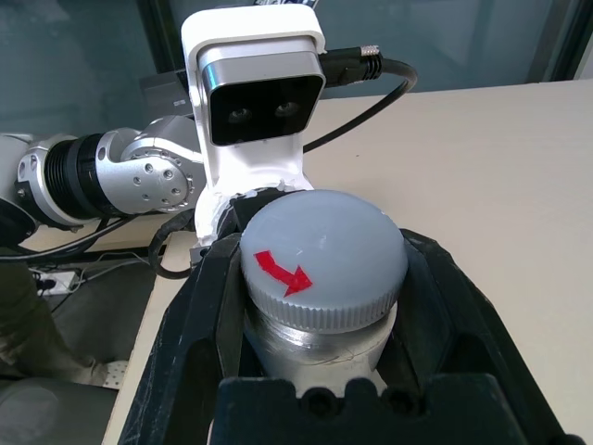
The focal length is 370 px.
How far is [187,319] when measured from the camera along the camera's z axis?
0.084 m

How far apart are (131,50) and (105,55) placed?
3.21 inches

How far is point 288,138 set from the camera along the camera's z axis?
195mm

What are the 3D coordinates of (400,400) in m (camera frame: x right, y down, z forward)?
(0.019, 0.031, 0.063)

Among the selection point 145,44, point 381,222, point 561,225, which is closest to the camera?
point 381,222

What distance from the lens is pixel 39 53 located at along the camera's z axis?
1061mm

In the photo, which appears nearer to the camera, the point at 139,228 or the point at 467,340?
the point at 467,340

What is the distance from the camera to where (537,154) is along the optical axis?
0.479 metres

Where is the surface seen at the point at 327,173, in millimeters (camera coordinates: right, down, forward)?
(49, -64, 491)

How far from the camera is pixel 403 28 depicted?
1103mm

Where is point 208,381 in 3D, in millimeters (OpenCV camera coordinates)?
(-19, 36, 81)

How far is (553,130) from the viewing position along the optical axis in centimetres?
52.9

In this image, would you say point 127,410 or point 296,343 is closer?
point 296,343

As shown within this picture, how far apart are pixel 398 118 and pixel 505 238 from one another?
317 mm

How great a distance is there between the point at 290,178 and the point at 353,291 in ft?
0.380

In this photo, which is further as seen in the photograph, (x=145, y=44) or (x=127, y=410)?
(x=145, y=44)

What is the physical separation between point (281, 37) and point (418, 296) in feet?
0.378

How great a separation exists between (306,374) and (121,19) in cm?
118.3

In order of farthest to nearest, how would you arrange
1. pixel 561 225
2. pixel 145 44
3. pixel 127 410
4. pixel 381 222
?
1. pixel 145 44
2. pixel 561 225
3. pixel 127 410
4. pixel 381 222

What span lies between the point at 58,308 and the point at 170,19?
940mm

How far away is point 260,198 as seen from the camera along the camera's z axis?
0.190m

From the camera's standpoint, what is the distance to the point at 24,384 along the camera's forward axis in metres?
0.440

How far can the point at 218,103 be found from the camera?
150 mm
